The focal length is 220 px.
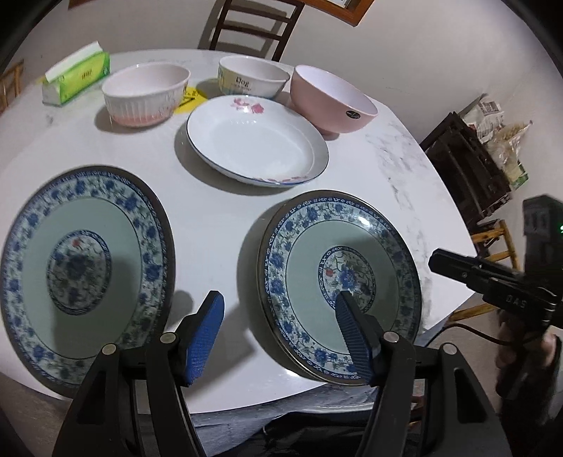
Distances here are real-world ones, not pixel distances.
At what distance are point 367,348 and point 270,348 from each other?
10.5cm

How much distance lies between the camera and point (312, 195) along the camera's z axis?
8.48 inches

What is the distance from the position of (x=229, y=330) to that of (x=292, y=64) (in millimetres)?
1307

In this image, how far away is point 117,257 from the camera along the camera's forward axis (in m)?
0.135

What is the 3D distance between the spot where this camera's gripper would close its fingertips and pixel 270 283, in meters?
0.033

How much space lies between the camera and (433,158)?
1626 millimetres

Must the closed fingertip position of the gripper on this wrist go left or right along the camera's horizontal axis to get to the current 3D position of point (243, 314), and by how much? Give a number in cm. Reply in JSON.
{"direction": "left", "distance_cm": 2.9}

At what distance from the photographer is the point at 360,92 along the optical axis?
31.2cm

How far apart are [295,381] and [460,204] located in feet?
6.343

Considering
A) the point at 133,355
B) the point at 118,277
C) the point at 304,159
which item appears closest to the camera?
the point at 133,355

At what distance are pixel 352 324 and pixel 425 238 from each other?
0.313 meters

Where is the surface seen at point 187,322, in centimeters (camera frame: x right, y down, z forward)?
(-4.0, 3.6, 8.3)

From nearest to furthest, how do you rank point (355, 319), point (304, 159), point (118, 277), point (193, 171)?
point (355, 319) → point (118, 277) → point (193, 171) → point (304, 159)

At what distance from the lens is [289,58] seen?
88.6 centimetres

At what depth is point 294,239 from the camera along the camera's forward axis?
0.197 m

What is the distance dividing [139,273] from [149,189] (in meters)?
0.068

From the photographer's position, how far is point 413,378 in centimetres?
4.9

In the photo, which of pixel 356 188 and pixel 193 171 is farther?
pixel 356 188

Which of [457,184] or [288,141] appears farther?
[457,184]

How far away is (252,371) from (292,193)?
18.2cm

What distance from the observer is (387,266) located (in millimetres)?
231

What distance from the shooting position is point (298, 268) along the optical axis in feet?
0.622

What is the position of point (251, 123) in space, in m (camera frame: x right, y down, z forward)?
(-0.040, -0.160, 0.267)

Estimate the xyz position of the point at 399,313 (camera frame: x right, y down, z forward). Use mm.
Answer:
(132, 83, 204)

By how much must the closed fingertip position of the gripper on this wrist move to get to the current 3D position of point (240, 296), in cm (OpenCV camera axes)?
(-3.1, 1.1, 3.6)

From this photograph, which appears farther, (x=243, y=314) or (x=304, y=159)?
(x=304, y=159)

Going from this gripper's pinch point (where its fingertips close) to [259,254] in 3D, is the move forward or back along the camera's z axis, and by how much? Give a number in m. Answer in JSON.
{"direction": "forward", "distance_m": 0.033}
